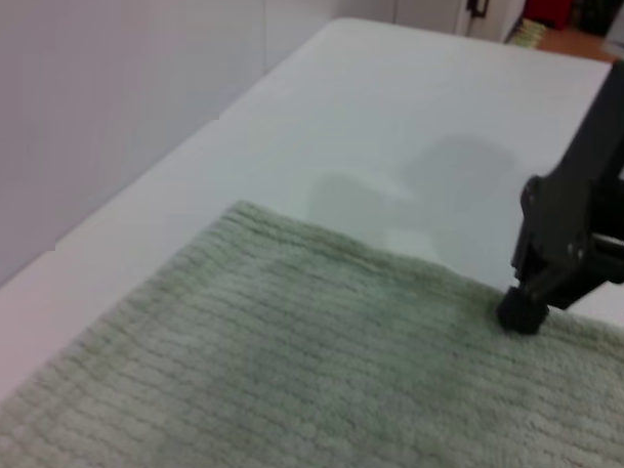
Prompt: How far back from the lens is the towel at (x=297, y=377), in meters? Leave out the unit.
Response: 0.305

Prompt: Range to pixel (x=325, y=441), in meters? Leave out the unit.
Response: 0.279

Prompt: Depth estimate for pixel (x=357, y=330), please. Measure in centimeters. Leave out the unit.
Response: 32.9

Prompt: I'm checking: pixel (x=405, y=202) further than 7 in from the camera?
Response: yes

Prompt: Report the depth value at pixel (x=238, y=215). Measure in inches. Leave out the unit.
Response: 15.5

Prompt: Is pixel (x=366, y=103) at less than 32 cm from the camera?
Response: no

